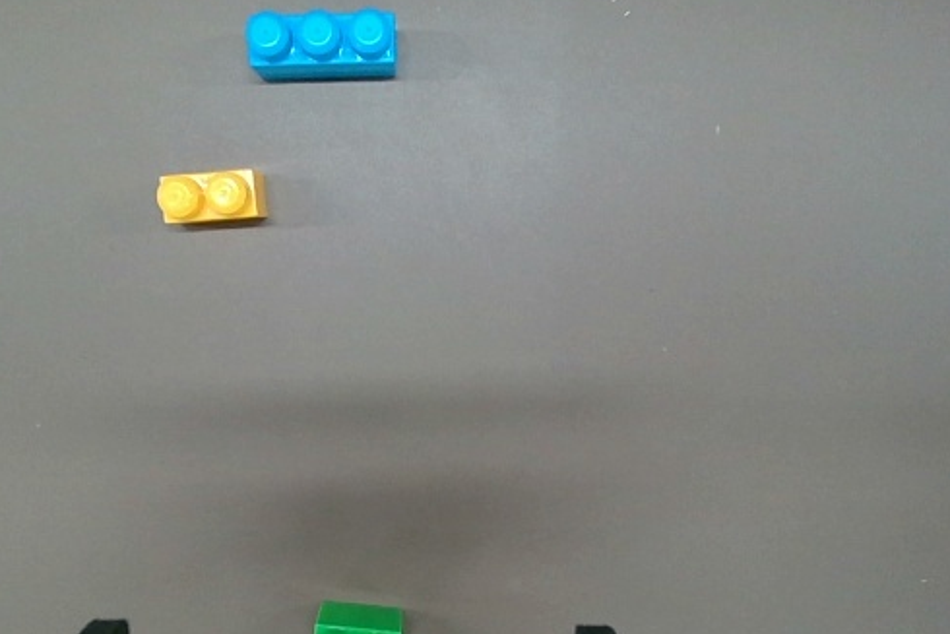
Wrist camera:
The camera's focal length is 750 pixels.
gripper opening for the yellow block: 3.2 cm
the blue brick physical width: 4.6 cm
the blue brick camera depth: 47.2 cm
physical length of the blue brick: 9.3 cm
approx. length of the yellow block: 6.9 cm
